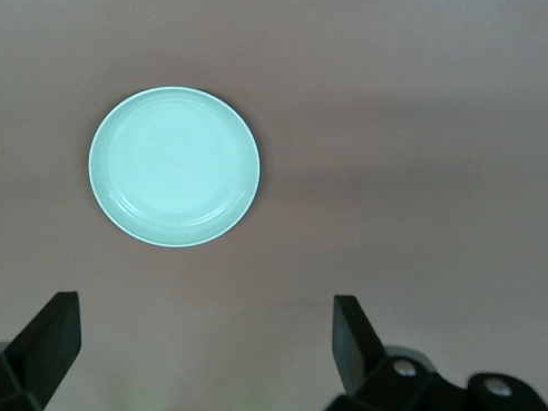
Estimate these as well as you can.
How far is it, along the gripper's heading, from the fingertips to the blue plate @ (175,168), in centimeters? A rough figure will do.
About 36 cm.
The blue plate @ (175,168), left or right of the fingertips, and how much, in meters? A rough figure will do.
0.06 m to the left, roughly.
